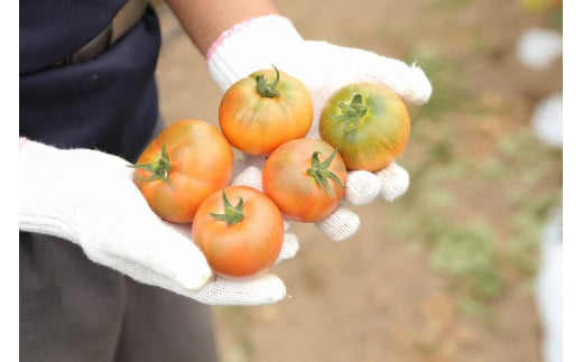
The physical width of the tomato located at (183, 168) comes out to 7.1 cm.
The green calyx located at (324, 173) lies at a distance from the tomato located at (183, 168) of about 9.7 cm.
